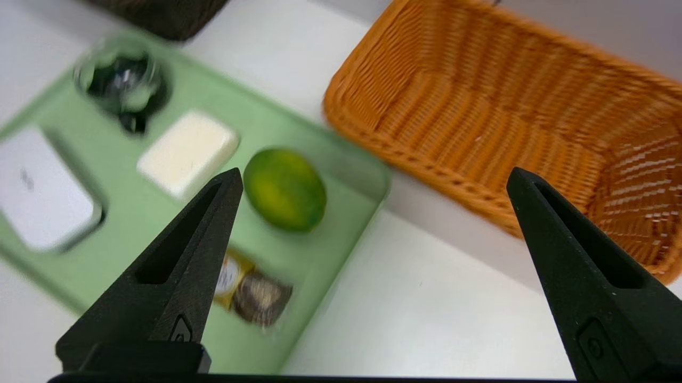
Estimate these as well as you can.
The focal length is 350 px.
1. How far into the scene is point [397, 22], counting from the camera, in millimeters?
It's roughly 332 mm from the lens.
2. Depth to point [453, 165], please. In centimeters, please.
I'd estimate 35 cm.
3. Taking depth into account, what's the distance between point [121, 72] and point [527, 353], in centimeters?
48 cm
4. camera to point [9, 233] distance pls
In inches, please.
Looks like 13 in.
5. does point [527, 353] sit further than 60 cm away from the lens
No.
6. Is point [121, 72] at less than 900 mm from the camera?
Yes.
